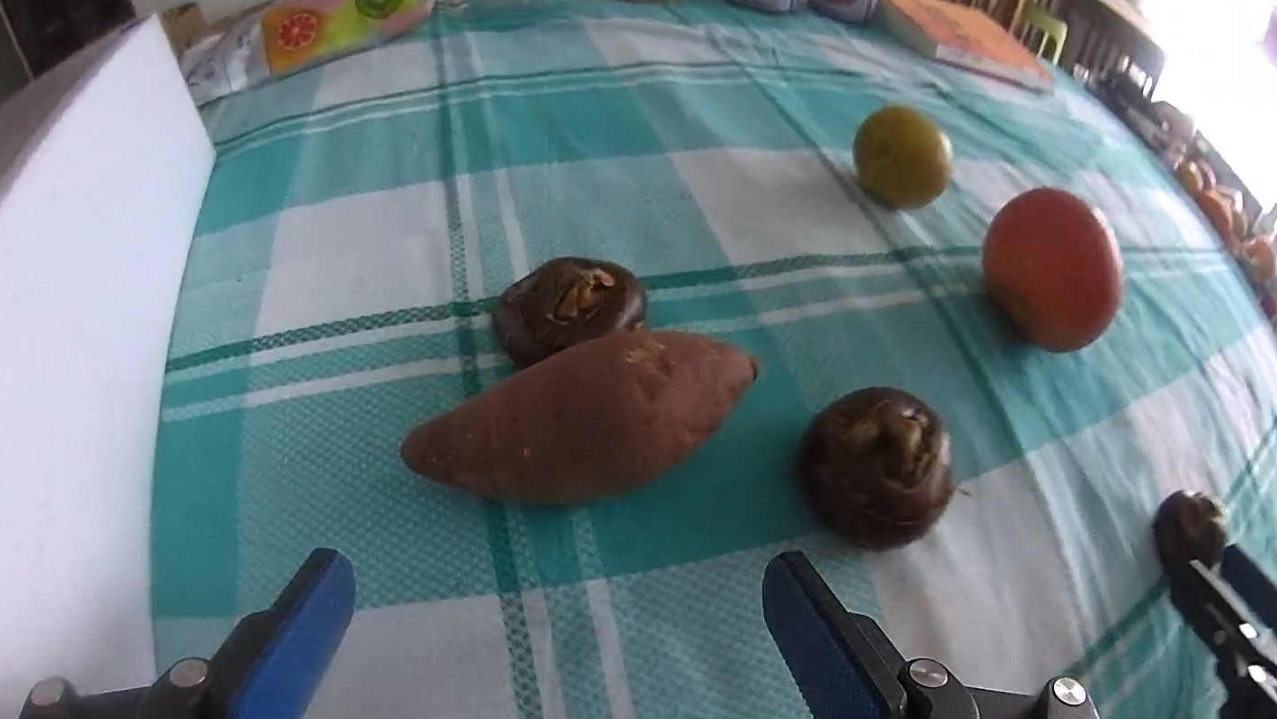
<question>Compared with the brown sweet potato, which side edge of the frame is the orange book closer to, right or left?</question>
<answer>Right.</answer>
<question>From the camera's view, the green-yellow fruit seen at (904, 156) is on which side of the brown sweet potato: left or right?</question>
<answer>Right.</answer>
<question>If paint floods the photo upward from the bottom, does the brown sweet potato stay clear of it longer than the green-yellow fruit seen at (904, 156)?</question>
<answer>No.</answer>
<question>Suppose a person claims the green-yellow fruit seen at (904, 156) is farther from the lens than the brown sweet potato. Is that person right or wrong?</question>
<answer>Right.</answer>
